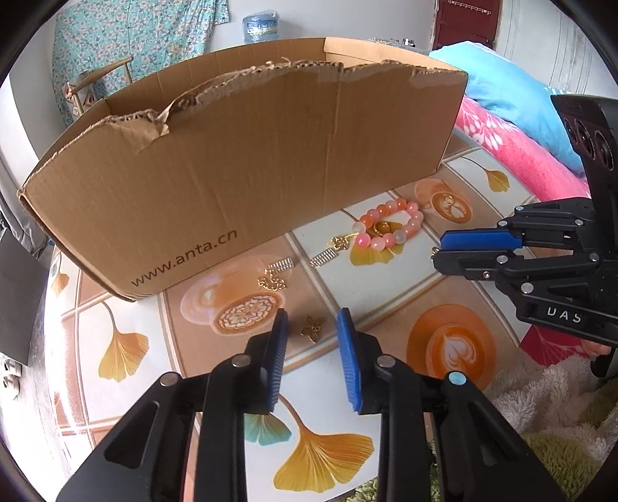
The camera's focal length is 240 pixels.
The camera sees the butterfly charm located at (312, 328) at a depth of 12.4 cm.
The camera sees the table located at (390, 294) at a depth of 13.4 cm.
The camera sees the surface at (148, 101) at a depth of 17.9 cm.
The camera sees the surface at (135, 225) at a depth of 9.1 cm.
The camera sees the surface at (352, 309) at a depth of 12.9 cm.
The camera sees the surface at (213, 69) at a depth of 19.3 cm.
